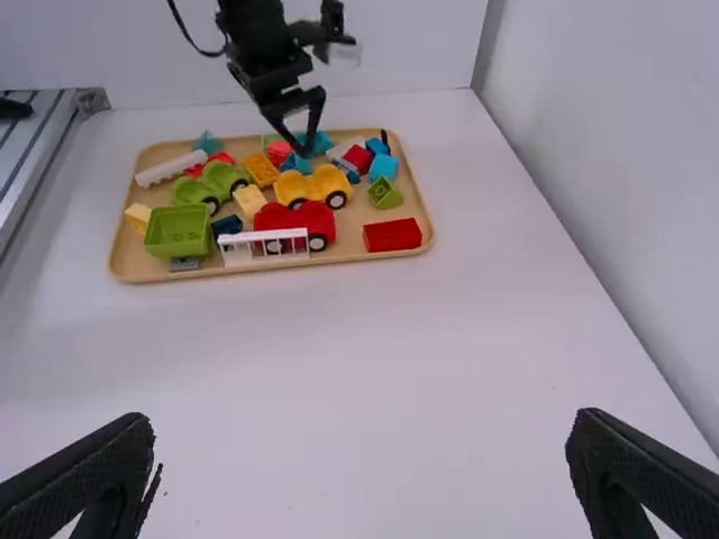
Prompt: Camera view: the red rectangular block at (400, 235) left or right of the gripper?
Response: Right.

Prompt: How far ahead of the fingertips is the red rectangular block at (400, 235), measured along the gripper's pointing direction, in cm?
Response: 41.6 cm.

